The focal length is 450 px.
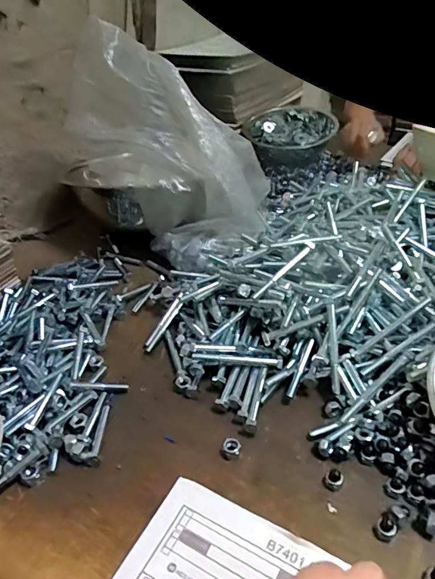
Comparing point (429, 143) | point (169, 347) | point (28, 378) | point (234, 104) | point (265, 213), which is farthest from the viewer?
point (234, 104)

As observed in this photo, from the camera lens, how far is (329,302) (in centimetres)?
52.3

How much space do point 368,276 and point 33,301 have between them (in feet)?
1.448

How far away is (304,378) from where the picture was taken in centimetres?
51.3

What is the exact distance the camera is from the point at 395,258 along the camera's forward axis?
22.02 inches

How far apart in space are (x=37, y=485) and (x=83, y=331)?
0.196m

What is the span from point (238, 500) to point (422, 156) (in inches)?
22.79

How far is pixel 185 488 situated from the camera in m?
0.418

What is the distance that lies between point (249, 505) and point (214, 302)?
0.855ft

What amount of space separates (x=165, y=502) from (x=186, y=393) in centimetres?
13.8

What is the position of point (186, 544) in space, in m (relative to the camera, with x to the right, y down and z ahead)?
(-0.026, 0.213, 0.377)

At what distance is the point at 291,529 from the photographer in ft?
1.276

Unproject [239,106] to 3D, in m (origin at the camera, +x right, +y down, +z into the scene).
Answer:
(0.054, -0.444, 1.090)

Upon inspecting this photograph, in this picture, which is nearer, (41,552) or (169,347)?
(41,552)

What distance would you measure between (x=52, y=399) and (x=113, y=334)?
148 millimetres

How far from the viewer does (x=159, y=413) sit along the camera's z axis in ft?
1.677

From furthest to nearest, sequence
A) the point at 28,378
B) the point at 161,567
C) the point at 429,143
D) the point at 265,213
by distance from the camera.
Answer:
the point at 265,213
the point at 429,143
the point at 28,378
the point at 161,567

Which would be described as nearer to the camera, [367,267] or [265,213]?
[367,267]

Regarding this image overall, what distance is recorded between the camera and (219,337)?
0.562 metres

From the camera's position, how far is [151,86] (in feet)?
2.324

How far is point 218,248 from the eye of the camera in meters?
0.711

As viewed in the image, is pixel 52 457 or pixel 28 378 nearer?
pixel 52 457

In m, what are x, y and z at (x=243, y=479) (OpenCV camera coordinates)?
(0.026, 0.183, 0.435)
